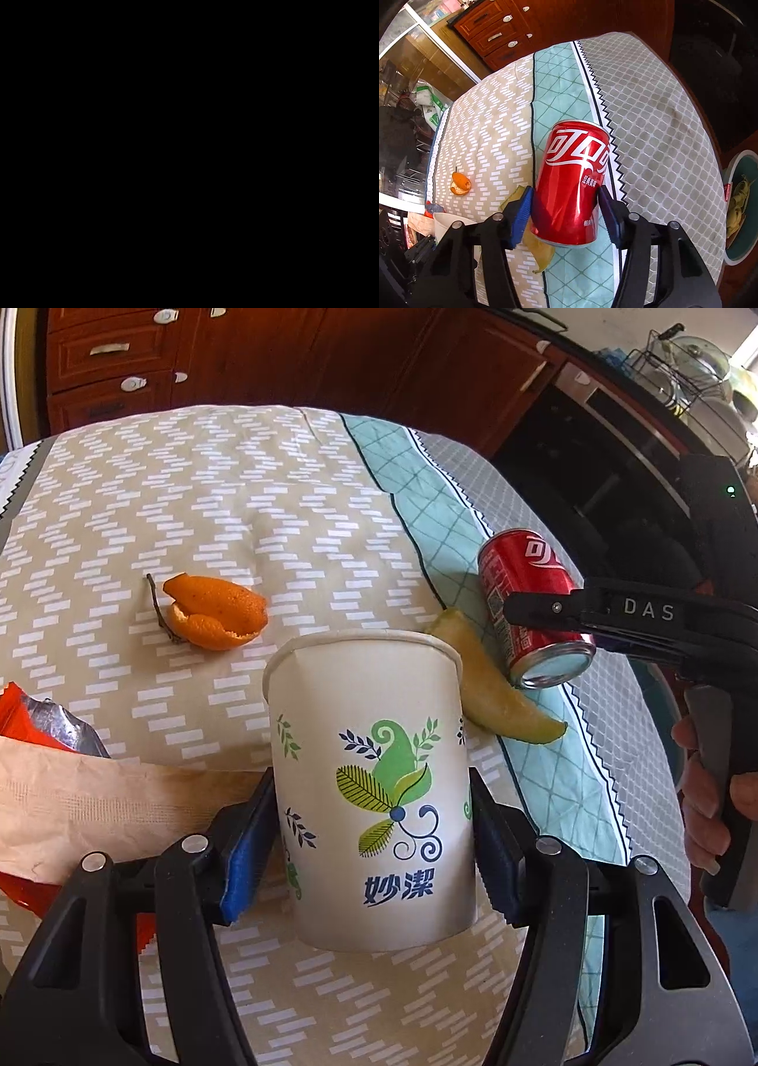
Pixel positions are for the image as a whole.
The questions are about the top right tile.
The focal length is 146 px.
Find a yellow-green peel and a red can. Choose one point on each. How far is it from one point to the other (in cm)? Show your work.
Yellow-green peel: pixel (538, 249), depth ~ 11.9 cm
Red can: pixel (572, 182), depth ~ 9.5 cm
Difference across the image ~ 8.1 cm
Depth difference = 11.9 - 9.5 = 2.4 cm
Straight-line distance = sqrt(difference across the image**2 + depth difference**2) = sqrt(8.1**2 + 2.4**2) = 8.4 cm
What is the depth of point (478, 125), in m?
0.23
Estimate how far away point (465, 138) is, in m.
0.23
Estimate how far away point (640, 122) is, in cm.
14.5
